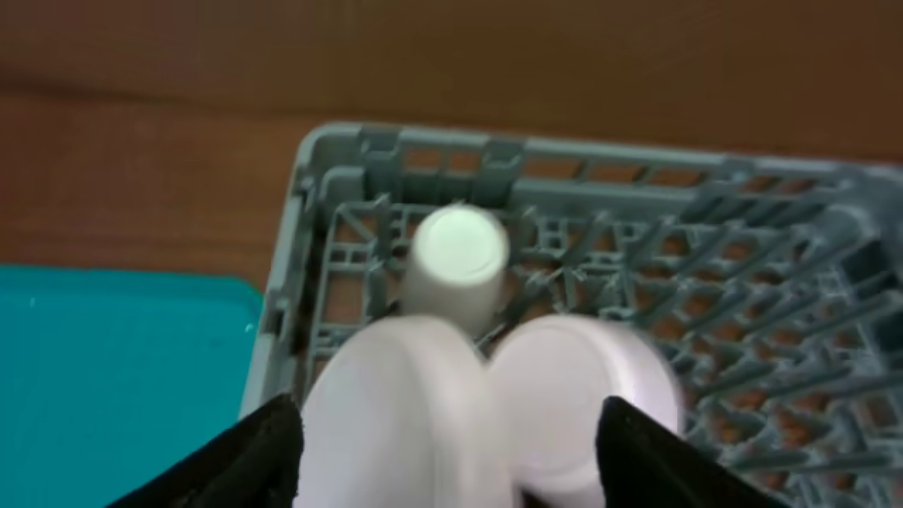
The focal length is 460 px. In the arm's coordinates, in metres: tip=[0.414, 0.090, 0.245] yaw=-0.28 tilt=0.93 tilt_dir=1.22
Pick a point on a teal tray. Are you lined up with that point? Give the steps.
Teal tray: pixel (127, 345)
Spot straight below the gripper: (425, 457)
Error right in the image ≈ -0.221 m
Error up in the image ≈ 0.086 m
Image right, in the arm's axes = (cos(yaw), sin(yaw)) = (cos(-0.28), sin(-0.28)) = (0.961, -0.276)
Image up, in the arm's axes = (-sin(yaw), cos(yaw)) = (0.276, 0.961)
Move = error right * image right + error up * image up = -0.221 * (0.961, -0.276) + 0.086 * (0.276, 0.961) = (-0.189, 0.144) m
Goal = tip + move = (0.414, 0.090) + (-0.189, 0.144) = (0.225, 0.234) m
Distance to move = sqrt((-0.189)^2 + 0.144^2) = 0.238 m
Lined up (within 0.02 m)? 0.238 >= 0.02, so no
